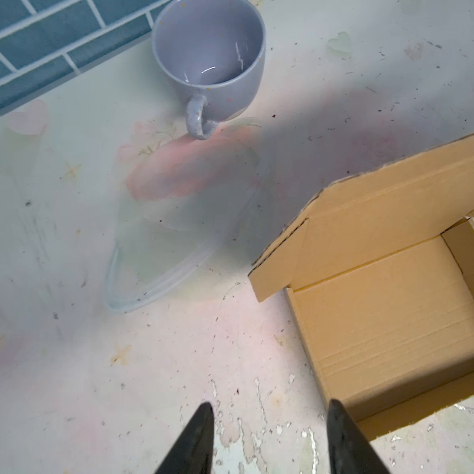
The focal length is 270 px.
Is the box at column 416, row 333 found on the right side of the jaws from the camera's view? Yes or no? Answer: Yes.
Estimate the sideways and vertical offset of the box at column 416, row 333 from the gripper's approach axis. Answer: Right: 165 mm, down: 110 mm.
